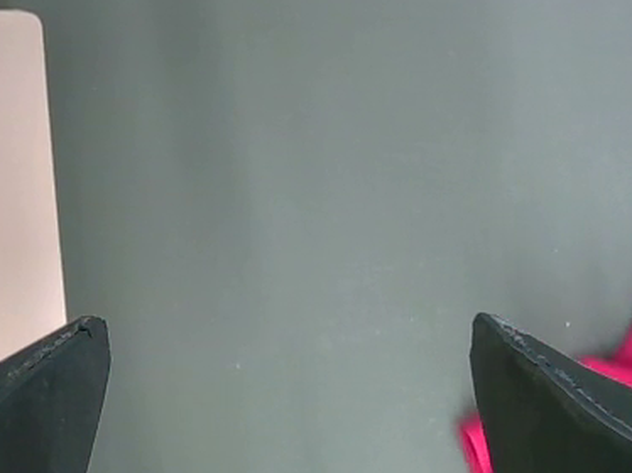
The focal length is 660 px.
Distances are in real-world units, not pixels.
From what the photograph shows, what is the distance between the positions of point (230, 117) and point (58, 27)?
3.49 inches

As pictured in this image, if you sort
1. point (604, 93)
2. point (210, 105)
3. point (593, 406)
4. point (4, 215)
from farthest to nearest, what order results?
point (604, 93) → point (210, 105) → point (4, 215) → point (593, 406)

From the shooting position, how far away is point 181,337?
326 millimetres

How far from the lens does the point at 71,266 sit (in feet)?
1.008

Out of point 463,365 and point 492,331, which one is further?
point 463,365

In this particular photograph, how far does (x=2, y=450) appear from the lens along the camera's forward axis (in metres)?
0.093

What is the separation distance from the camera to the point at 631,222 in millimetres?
401

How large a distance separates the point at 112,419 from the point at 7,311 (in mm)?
83

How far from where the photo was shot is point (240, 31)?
322 mm

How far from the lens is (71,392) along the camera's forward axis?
122 mm

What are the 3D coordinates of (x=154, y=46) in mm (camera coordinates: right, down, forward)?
(-77, -90, 310)

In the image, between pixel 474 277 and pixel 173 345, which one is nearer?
pixel 173 345

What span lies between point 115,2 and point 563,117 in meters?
0.249

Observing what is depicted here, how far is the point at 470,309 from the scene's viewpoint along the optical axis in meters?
0.374

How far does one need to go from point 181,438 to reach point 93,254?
10.4 cm

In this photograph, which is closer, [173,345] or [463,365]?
[173,345]

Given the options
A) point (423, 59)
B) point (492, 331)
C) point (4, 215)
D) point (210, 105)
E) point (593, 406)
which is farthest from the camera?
point (423, 59)

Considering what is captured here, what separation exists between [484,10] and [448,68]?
3.7cm

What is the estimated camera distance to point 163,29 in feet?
1.019

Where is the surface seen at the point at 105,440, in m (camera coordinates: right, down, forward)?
(-0.104, 0.101, 0.319)

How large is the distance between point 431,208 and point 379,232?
0.107ft

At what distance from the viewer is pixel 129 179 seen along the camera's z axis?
12.28 inches

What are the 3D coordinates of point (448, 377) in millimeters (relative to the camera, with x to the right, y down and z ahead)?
(74, 79, 374)
